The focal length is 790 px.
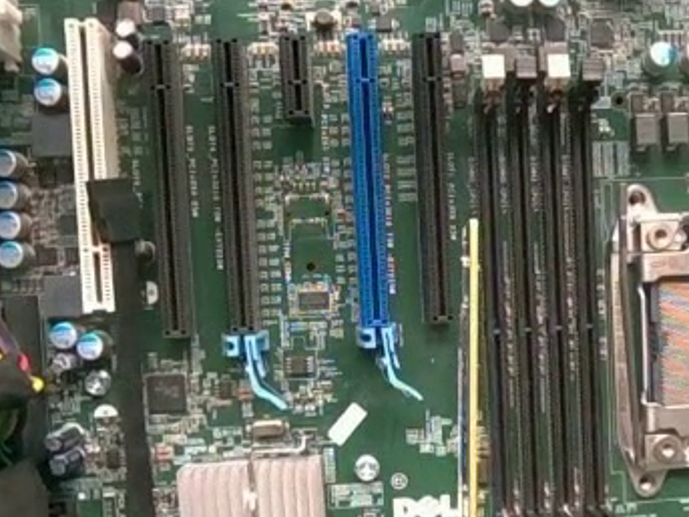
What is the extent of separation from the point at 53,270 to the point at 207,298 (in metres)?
0.048

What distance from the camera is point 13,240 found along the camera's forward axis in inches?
9.87

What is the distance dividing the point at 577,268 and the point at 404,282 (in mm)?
56

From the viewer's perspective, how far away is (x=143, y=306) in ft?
0.832

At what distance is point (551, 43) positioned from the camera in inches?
10.01

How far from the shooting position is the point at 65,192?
255 millimetres

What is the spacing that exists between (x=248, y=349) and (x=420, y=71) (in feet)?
0.331

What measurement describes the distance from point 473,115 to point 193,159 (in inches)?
3.50

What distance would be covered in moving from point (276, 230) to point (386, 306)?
4.3 centimetres

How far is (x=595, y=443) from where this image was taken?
0.811 feet

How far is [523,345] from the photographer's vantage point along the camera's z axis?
25.0 cm

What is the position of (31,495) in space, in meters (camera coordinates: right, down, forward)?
(-0.085, 0.065, 0.222)

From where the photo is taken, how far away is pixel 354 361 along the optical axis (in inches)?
9.97

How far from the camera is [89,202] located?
234 millimetres

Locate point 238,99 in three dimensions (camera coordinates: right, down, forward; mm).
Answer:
(-32, -48, 251)

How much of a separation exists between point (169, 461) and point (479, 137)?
142 millimetres

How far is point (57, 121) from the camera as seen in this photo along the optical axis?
0.251 metres

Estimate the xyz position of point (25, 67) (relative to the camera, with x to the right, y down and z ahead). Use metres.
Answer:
(-0.096, -0.058, 0.256)
